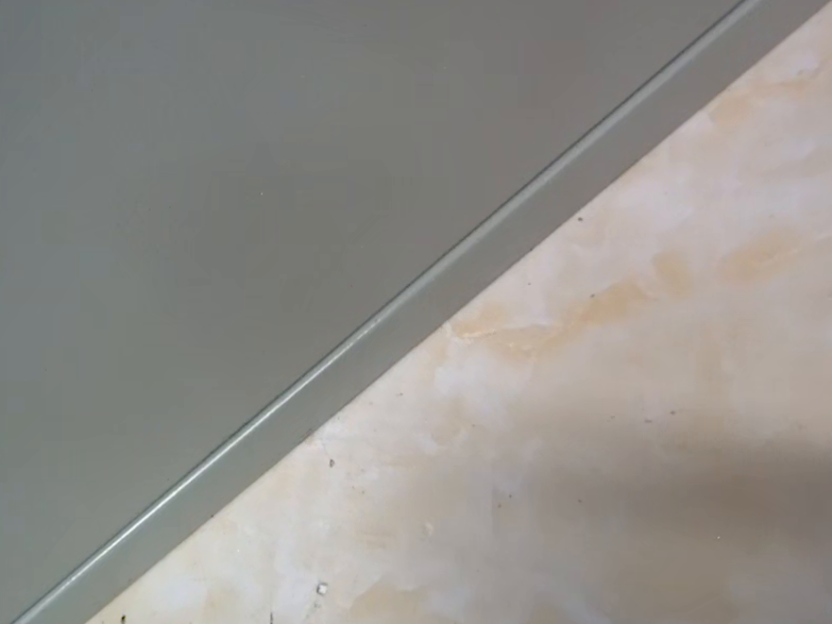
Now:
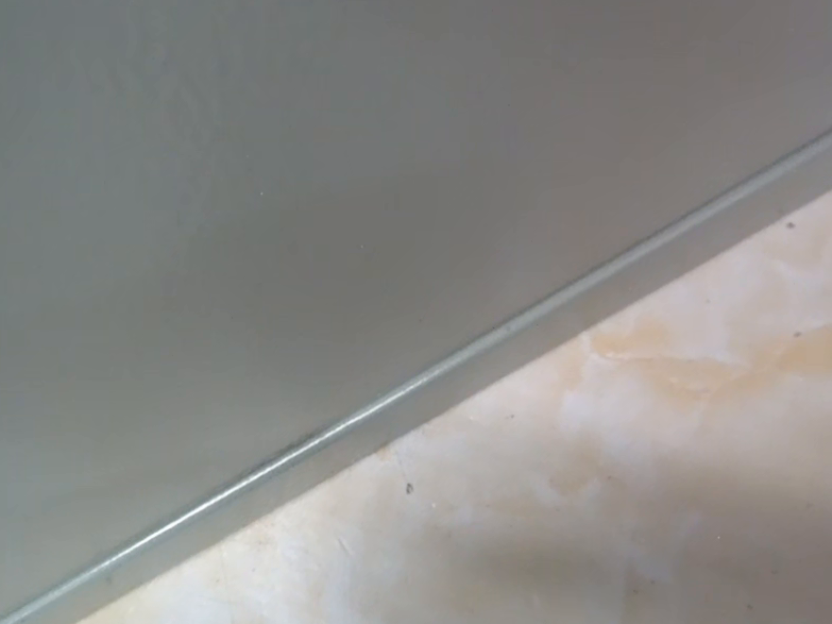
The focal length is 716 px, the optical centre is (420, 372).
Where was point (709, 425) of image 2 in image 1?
[539, 373]
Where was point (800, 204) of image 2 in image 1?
[584, 202]
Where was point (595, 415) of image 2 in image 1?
[459, 381]
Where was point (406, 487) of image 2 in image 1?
[329, 462]
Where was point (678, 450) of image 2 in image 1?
[520, 395]
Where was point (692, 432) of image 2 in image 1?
[528, 380]
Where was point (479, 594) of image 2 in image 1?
[388, 532]
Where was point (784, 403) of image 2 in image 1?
[589, 346]
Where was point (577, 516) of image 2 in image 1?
[453, 458]
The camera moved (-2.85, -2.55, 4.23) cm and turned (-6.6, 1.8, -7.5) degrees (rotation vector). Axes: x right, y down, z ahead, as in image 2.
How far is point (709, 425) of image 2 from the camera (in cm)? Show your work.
Match in image 1: (539, 373)
Lens distortion: small
With the camera's turn undone = (539, 373) rotated by (6.6, -1.8, 7.5) degrees = (521, 305)
Disparity in x = 521 - 709 = -188 px
Pixels from centre = 521 - 420 = 101 px
Depth = (focal length * move right - pixels from centre * move ahead) / disparity = (716 * (-2.85) - 101 * 4.23) / (-188) = (-2040.6 - 427.23) / (-188) = -2467.83 / (-188) = 13.1 cm
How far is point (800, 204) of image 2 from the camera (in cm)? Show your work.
Match in image 1: (584, 202)
Lens distortion: small, but non-square pixels can throw off triangulation
Depth by eye ≈ 13.2 cm
